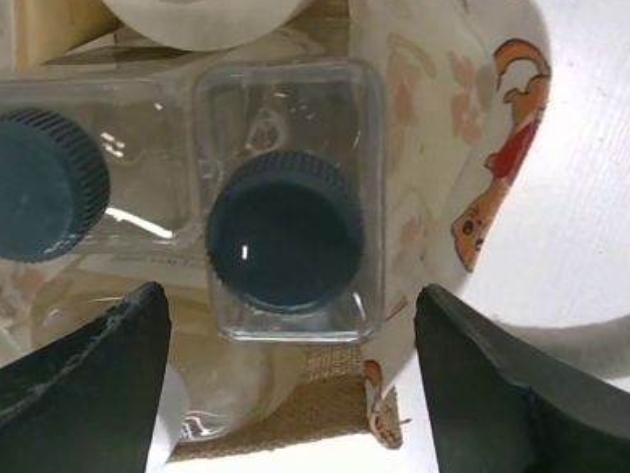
Input: how far is the point near <215, 386> from pixel <220, 220> in real life
Round it.
Output: 3 inches
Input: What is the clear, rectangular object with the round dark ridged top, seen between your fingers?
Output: It is a clear plastic bottle with a dark screw cap.
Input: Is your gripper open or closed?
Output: It is open.
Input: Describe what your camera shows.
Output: Two black gripper fingers reach over a fabric-lined container holding clear plastic bottles with dark lids, on a white surface.
